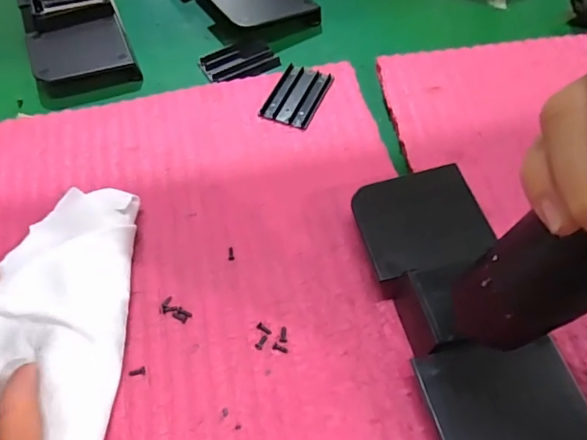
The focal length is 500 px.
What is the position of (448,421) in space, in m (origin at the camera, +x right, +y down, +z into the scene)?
(0.068, 0.088, 0.221)

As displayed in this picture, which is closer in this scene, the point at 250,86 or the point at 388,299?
the point at 388,299

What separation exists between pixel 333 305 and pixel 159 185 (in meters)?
0.133

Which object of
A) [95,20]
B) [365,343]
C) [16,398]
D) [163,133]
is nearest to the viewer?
[16,398]

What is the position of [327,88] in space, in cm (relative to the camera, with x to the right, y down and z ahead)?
(2.4, -9.3, 35.2)

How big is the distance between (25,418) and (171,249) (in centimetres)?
11.3

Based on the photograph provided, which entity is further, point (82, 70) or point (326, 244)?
point (82, 70)

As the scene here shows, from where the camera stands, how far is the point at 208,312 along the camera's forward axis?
0.881 feet

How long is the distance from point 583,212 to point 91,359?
21.8cm

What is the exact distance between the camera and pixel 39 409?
226 mm

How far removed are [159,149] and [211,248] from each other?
85mm

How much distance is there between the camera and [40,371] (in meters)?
0.237

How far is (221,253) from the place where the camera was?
0.287 metres

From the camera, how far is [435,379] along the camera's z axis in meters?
0.231

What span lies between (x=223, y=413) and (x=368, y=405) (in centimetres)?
7.1

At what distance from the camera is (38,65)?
36.1 cm

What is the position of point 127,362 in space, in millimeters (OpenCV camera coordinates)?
(-85, 73, 253)

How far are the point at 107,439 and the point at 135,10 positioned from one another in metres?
0.340

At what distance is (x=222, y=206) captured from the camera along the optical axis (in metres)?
0.305

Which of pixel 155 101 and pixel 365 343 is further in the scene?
pixel 155 101

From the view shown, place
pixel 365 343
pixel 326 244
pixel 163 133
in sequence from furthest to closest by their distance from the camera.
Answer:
pixel 163 133 → pixel 326 244 → pixel 365 343

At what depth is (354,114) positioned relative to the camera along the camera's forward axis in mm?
346

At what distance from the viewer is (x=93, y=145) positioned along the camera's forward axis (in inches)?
13.04
